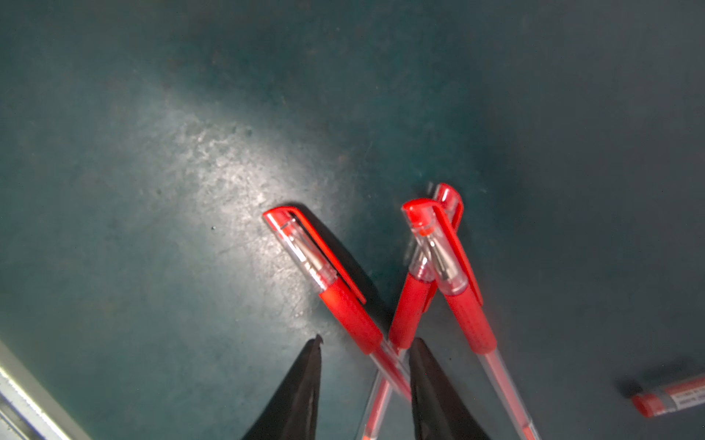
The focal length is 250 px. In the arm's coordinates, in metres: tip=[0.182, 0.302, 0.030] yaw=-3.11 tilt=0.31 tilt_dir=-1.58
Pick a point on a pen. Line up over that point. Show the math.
Pen: at (302, 242)
Where the gripper would land: (361, 343)
Offset right in the picture ~ -0.024 m
Offset up in the picture ~ 0.039 m
Picture right, in the arm's axes = (cos(yaw), sin(yaw)) = (cos(-3.11), sin(-3.11)) = (-1.000, -0.032)
Picture up, in the arm's axes = (-sin(yaw), cos(yaw)) = (0.032, -1.000)
Move = offset right * picture right + offset up * picture up = -0.024 * (-1.000, -0.032) + 0.039 * (0.032, -1.000) = (0.025, -0.038) m
Target = tip + move = (0.182, 0.302) + (0.025, -0.038) = (0.207, 0.264) m
Distance to move = sqrt(0.025**2 + (-0.038)**2) = 0.045 m
Lined up before the move (within 0.02 m)? 0.045 >= 0.02, so no
